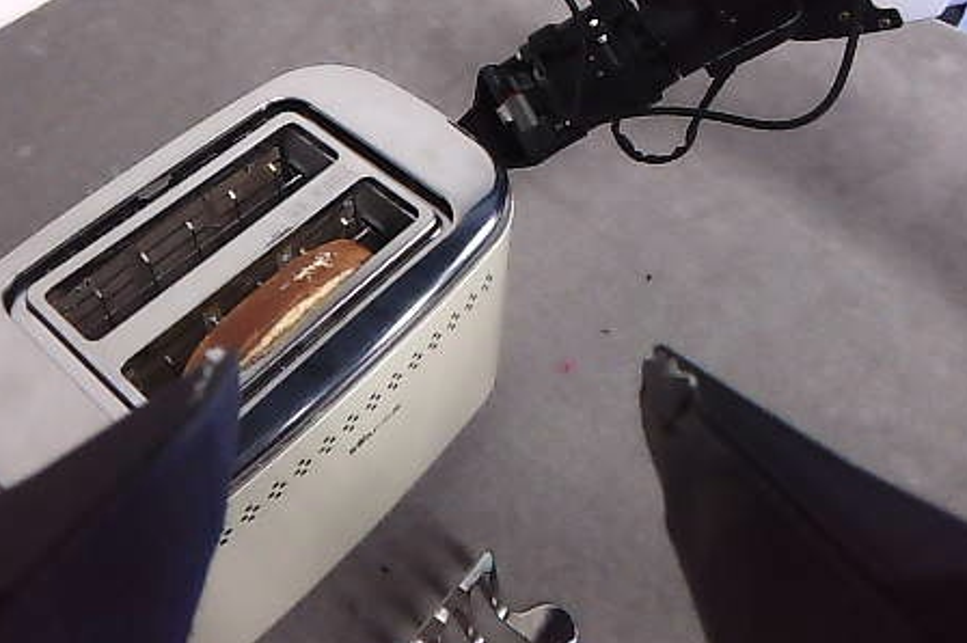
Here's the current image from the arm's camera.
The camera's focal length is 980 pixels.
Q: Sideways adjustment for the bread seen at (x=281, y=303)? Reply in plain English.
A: Looks like 68 mm to the left.
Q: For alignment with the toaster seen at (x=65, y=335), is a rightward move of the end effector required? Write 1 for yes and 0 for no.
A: 0
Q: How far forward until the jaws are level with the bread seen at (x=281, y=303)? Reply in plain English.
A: Approximately 252 mm.
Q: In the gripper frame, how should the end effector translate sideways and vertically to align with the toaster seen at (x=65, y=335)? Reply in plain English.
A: You'd move 155 mm to the left and 127 mm down.
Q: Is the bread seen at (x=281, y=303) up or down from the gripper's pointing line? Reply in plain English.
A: In the end effector's frame, pointing straight at the bread seen at (x=281, y=303) requires the gripper to move down.
